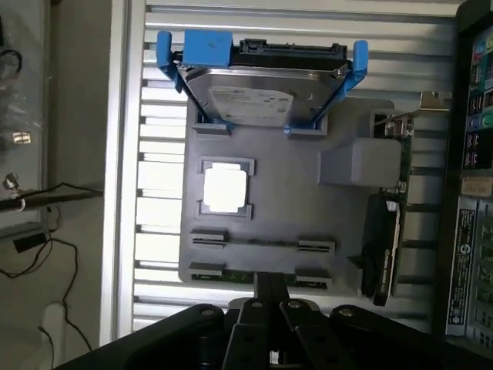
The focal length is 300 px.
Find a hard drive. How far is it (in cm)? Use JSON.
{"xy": [249, 100], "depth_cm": 22.4}
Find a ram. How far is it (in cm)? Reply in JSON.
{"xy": [241, 274], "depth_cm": 31.8}
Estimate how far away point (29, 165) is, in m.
1.043
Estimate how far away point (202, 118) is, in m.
0.295
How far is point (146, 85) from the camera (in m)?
0.333
